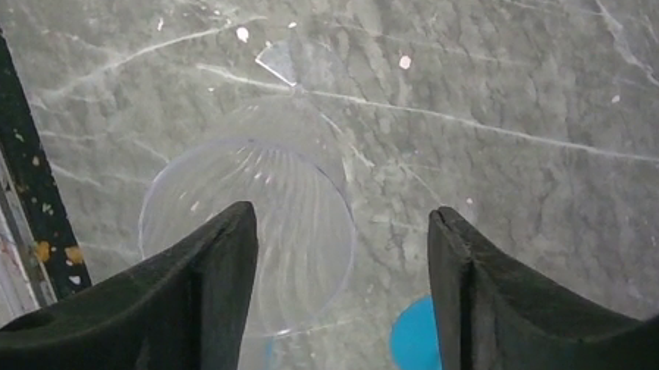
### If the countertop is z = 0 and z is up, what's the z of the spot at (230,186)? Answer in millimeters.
0mm.

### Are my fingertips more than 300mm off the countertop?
No.

